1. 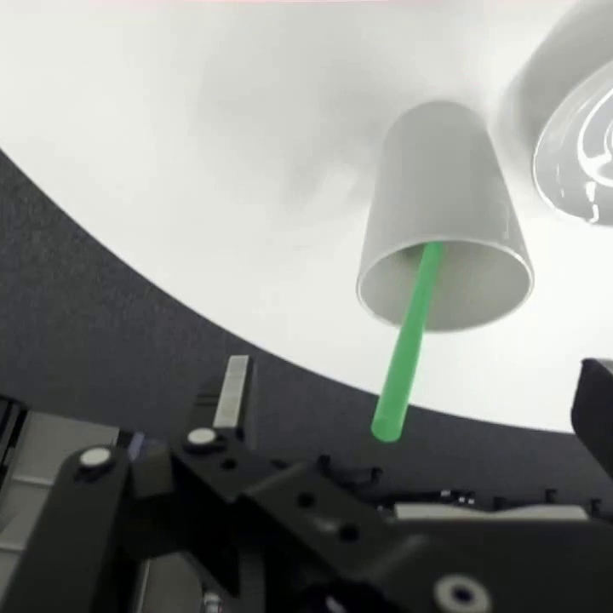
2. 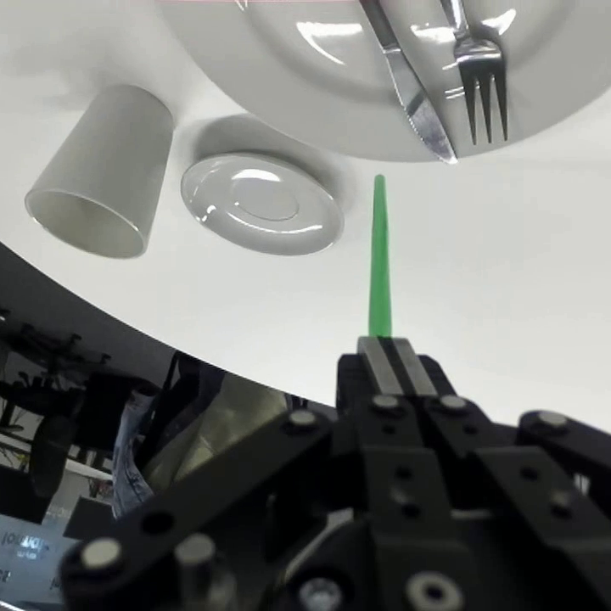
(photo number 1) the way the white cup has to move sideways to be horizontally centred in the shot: left.
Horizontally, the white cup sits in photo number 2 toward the left.
